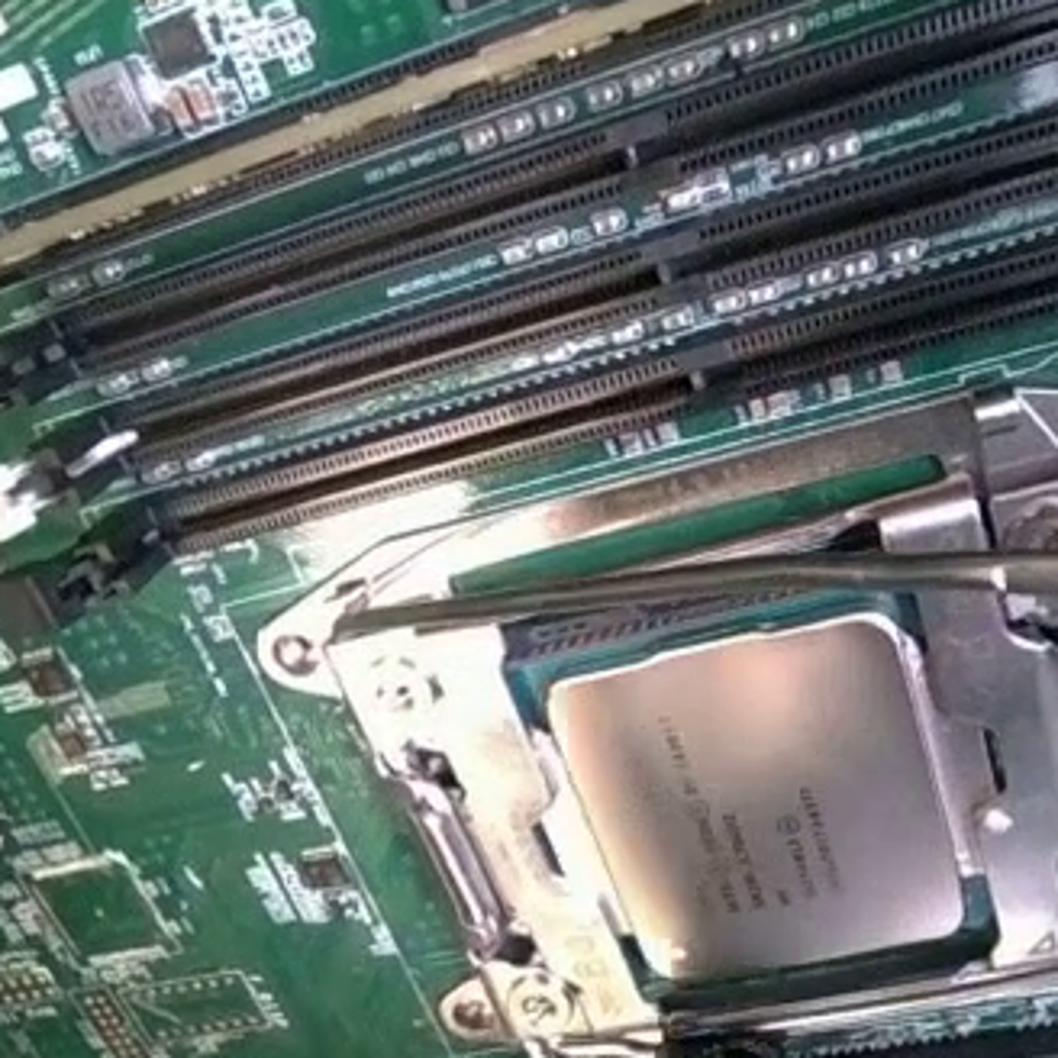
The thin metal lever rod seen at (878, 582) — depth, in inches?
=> 4.9 inches.
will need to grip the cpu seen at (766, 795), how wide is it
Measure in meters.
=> 0.039 meters.
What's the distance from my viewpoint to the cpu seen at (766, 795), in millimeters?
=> 137 millimeters.
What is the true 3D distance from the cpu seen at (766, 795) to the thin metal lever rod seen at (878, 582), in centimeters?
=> 2.7 centimeters.
